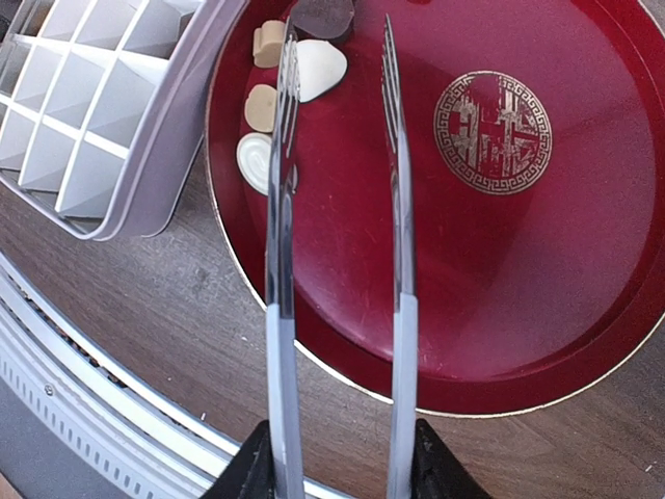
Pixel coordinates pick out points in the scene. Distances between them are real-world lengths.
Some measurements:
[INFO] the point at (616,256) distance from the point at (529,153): 8.6 cm
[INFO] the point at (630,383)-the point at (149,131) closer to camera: the point at (149,131)
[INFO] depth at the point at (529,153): 16.9 cm
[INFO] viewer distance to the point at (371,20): 17.2 cm
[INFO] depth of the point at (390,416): 19.1 cm
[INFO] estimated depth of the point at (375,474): 19.5 cm
